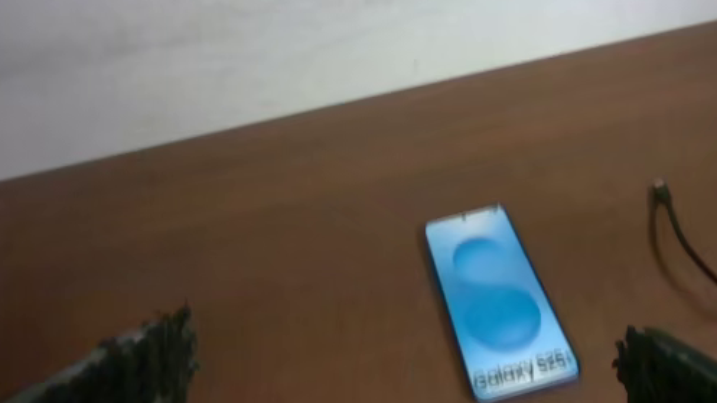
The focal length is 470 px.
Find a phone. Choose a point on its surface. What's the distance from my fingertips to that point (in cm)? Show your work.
Where the fingertips would meet: pixel (410, 347), depth ≈ 9.5 cm
Phone: pixel (501, 299), depth ≈ 35.4 cm
Ahead = object depth - fingertip depth = 35.4 - 9.5 = 25.9 cm
Right of the fingertips ≈ 6.6 cm
Down from the fingertips ≈ 5.6 cm
Straight-line distance = √(ahead² + right² + down²) = √(25.9² + 6.6² + 5.6²) = 27.3 cm
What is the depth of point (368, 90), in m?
0.58
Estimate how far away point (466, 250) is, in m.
0.39
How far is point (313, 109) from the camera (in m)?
0.57
